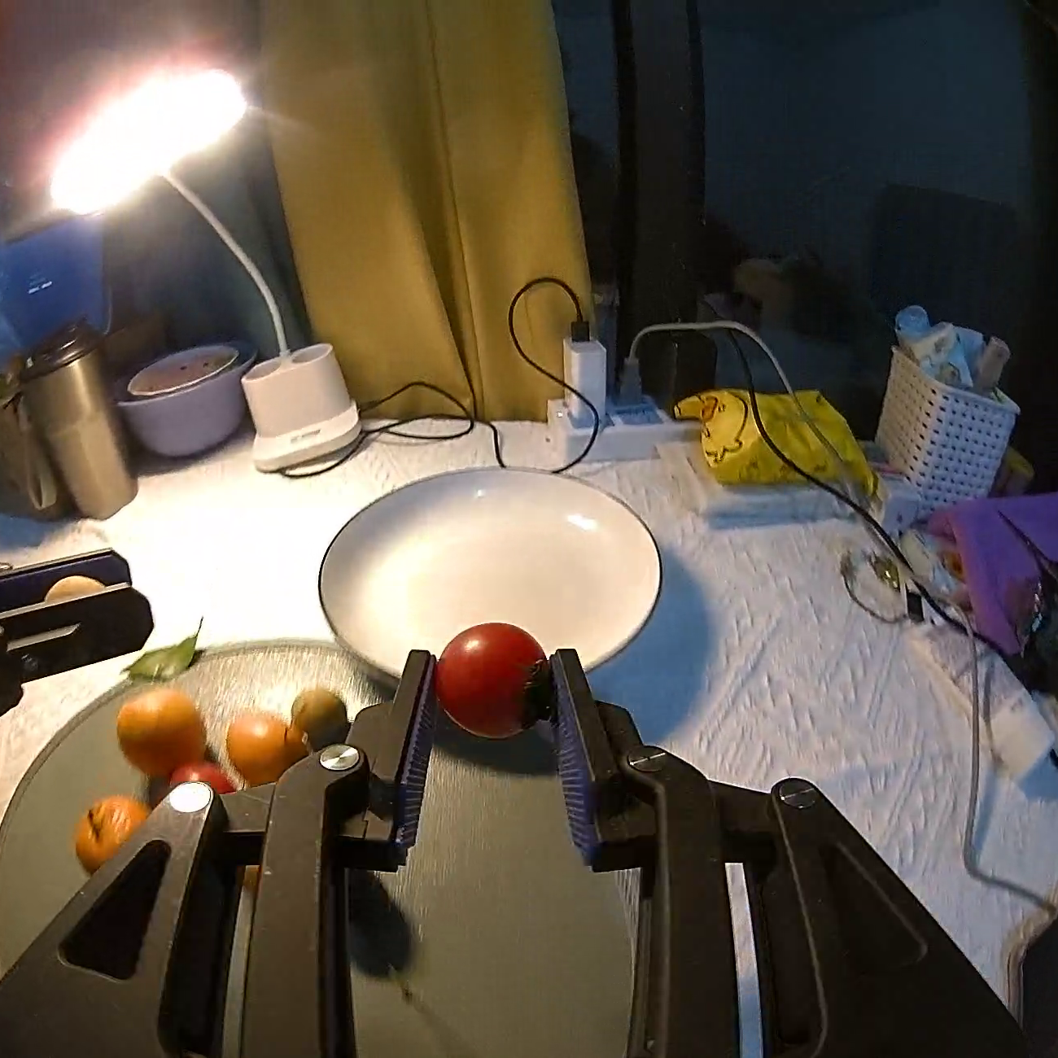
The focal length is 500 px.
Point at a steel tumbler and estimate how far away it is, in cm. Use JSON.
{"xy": [79, 424], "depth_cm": 30.2}
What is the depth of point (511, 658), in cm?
11.0
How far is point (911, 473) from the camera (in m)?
0.281
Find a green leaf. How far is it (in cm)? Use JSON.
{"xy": [168, 656], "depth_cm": 24.0}
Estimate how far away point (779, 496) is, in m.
0.302
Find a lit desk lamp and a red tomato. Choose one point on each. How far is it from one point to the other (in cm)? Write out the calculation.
Lit desk lamp: at (303, 408), depth ~ 42.2 cm
Red tomato: at (490, 688), depth ~ 10.7 cm
Gap in the image plane ~ 22.4 cm
Depth gap = 42.2 - 10.7 = 31.5 cm
Total distance = sqrt(gap in the image plane**2 + depth gap**2) = sqrt(22.4**2 + 31.5**2) = 38.7 cm
